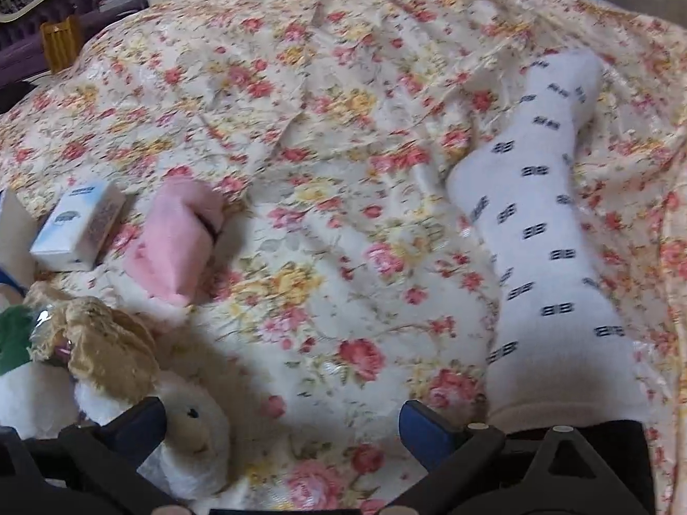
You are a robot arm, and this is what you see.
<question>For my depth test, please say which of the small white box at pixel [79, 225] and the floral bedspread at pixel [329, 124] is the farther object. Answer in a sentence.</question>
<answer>Depth comparison of the small white box at pixel [79, 225] and the floral bedspread at pixel [329, 124]: the farther is the floral bedspread.</answer>
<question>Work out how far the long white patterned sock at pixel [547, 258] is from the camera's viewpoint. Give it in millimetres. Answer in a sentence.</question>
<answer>From the lens, the long white patterned sock at pixel [547, 258] is about 183 millimetres away.</answer>
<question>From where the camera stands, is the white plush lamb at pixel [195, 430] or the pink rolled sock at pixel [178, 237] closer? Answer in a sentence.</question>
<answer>For the white plush lamb at pixel [195, 430] versus the pink rolled sock at pixel [178, 237], closer to the camera is the white plush lamb.</answer>
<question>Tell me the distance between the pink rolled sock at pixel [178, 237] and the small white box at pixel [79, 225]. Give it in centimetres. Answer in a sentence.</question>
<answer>Going straight from the pink rolled sock at pixel [178, 237] to the small white box at pixel [79, 225] covers 9.8 centimetres.</answer>
